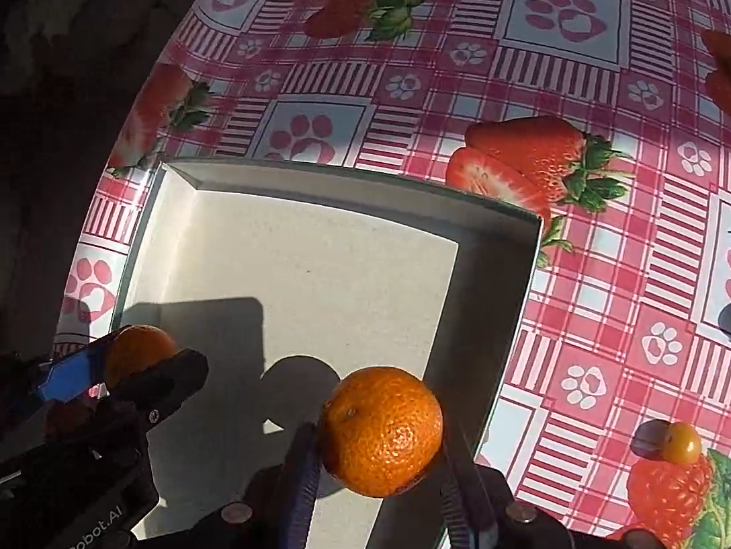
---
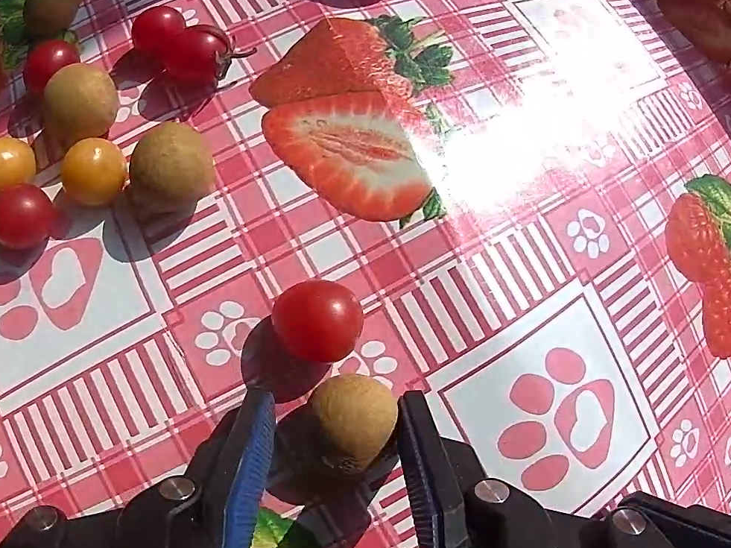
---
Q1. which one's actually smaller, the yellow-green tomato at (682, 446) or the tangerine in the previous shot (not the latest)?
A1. The yellow-green tomato

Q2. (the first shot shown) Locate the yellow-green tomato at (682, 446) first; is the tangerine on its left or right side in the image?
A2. Left

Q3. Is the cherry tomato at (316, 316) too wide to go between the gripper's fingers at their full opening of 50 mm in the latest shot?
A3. No

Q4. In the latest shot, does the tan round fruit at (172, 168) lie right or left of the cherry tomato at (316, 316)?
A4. Left

